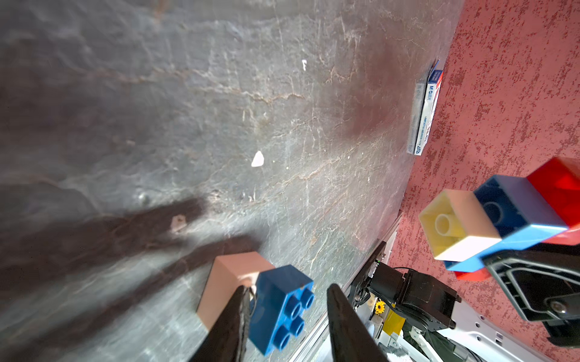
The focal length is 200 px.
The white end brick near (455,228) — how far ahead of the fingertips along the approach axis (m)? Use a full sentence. The remaining forward travel before the fingers are even with the white end brick near (455,228) is 0.034 metres.
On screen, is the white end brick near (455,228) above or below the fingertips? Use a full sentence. The white end brick near (455,228) appears above the fingertips in the image.
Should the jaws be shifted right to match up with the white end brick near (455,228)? yep
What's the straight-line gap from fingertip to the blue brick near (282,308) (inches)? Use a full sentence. Measured at the fingertips, my distance to the blue brick near (282,308) is 0.5 inches.
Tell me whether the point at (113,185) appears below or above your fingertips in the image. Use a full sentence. The point at (113,185) appears above the fingertips in the image.
